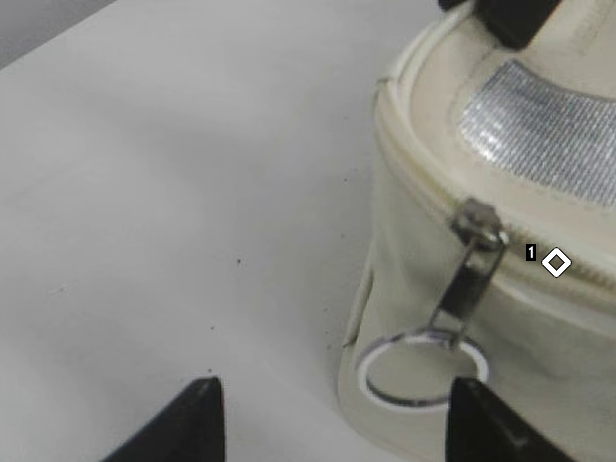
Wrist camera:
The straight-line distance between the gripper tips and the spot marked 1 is 5.5cm.
